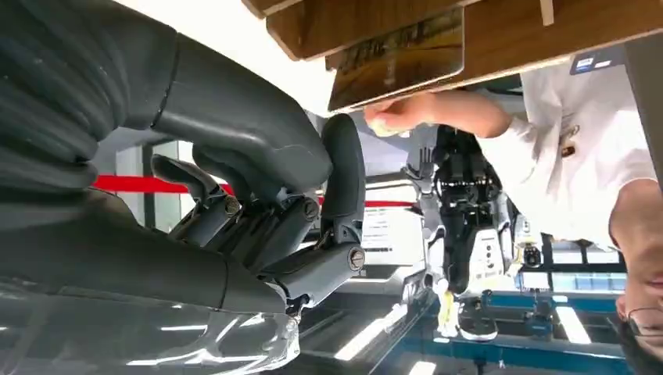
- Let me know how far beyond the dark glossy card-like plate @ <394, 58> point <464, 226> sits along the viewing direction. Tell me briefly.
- by 5.9 feet
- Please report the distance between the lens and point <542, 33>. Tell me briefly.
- 0.4 feet or so.
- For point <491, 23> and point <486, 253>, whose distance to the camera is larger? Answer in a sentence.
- Point <486, 253>, it's more distant.
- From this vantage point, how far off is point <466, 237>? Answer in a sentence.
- That's 6.3 feet.
